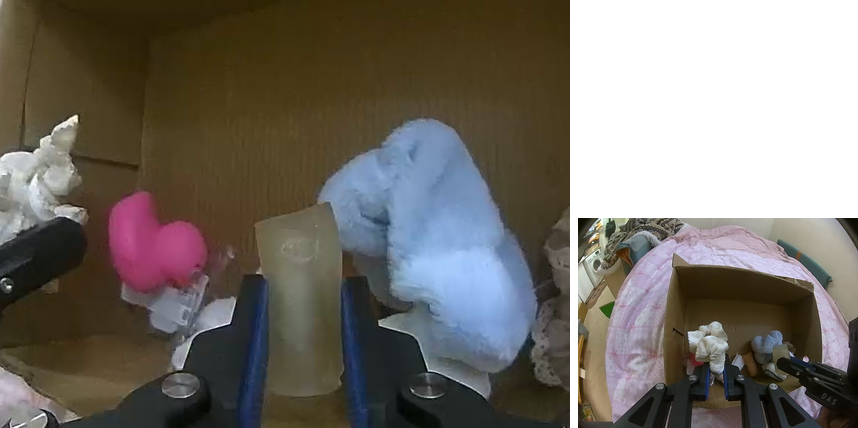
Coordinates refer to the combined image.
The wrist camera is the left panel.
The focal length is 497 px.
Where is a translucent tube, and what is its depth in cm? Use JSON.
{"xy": [302, 302], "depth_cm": 12.3}
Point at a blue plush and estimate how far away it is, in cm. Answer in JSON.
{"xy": [427, 254], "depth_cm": 13.6}
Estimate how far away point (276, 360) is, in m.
0.119
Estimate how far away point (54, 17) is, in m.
0.226
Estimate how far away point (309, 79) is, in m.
0.230
